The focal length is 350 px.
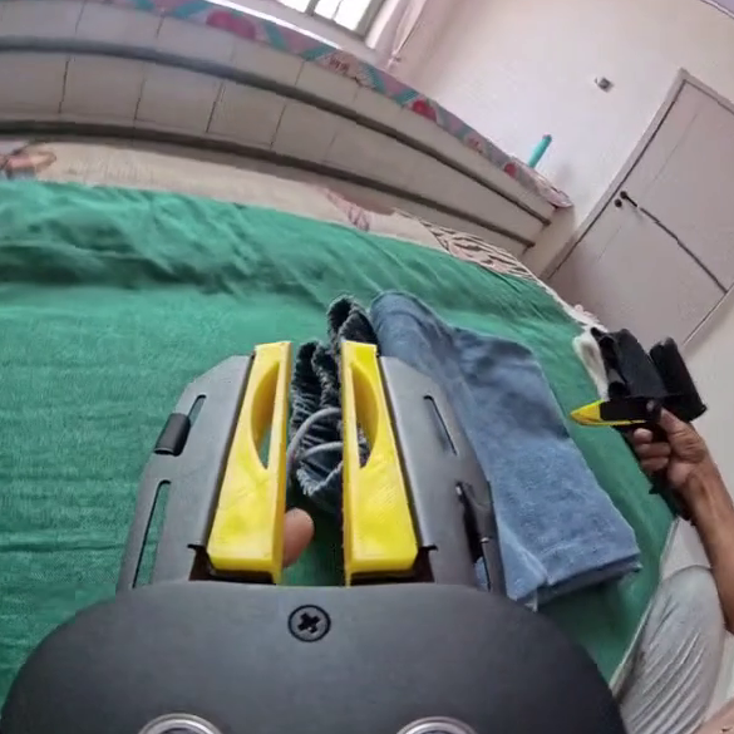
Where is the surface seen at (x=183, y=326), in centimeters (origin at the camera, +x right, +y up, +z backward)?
(-18.7, 4.1, -32.8)

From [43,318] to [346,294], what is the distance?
403 millimetres

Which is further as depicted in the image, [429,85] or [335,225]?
[429,85]

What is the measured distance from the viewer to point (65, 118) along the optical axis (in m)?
0.656

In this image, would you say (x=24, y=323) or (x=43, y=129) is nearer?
(x=24, y=323)

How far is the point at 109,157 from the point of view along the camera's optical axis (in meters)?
0.488

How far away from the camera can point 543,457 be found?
16.57 inches

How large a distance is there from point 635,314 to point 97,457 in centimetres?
320.4

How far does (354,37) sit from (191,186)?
3710 millimetres

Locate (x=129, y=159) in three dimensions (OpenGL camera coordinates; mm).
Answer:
(-454, 409, -514)

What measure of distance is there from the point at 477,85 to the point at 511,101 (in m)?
0.445

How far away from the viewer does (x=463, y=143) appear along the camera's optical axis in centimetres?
161.5

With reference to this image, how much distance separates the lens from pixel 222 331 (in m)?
0.350

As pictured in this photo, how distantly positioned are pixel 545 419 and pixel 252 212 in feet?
1.833

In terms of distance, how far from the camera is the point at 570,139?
7.824 feet

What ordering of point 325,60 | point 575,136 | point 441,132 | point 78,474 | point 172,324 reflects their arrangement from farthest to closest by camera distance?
point 575,136 → point 441,132 → point 325,60 → point 172,324 → point 78,474

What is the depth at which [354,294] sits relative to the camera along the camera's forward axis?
53.8cm

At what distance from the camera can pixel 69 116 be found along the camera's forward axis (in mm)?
659

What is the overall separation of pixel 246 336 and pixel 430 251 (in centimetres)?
61.3

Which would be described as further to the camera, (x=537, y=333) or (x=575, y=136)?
(x=575, y=136)

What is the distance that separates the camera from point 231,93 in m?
0.918

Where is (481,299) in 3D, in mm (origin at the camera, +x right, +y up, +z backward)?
(271, 156, -803)

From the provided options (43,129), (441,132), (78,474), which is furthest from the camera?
(441,132)
